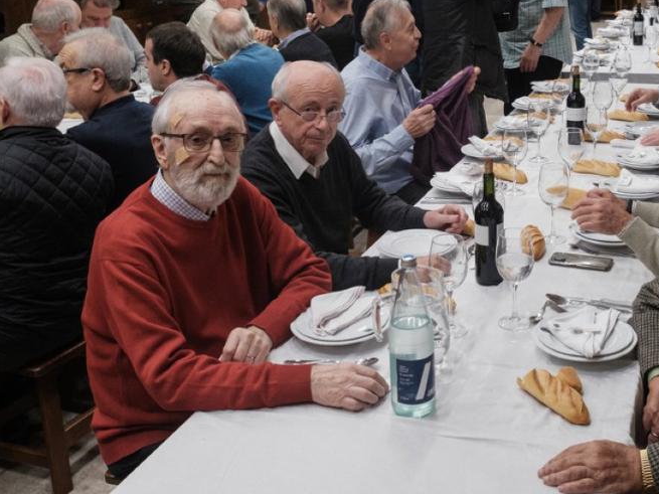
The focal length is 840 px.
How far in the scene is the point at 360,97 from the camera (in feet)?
11.0

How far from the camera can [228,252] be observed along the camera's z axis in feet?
6.57

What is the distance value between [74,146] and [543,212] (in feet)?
4.75

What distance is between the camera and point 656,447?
136cm

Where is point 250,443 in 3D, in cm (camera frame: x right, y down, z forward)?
(-13, 34, 150)

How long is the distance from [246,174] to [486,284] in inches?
29.5

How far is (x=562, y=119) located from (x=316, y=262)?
175cm

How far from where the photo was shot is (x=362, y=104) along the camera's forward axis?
11.0 ft

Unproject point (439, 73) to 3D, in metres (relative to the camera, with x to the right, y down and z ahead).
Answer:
(0.59, -0.93, 4.43)

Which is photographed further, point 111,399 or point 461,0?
point 461,0

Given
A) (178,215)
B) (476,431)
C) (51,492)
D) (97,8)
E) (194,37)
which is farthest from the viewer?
(97,8)

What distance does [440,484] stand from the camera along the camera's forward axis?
1330mm

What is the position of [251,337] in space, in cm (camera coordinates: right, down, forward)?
(-16, 18, 177)

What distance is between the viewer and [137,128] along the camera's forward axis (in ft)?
9.80

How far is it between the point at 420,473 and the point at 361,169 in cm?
148

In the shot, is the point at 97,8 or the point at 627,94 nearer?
the point at 627,94

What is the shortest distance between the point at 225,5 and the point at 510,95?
6.40 ft

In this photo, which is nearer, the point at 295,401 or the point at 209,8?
the point at 295,401

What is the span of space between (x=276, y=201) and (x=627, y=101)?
2091mm

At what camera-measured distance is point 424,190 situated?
337 centimetres

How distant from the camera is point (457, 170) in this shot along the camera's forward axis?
9.43 ft

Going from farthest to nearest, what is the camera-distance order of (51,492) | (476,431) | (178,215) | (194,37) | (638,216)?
(194,37) → (51,492) → (638,216) → (178,215) → (476,431)

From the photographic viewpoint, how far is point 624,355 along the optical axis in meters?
1.64
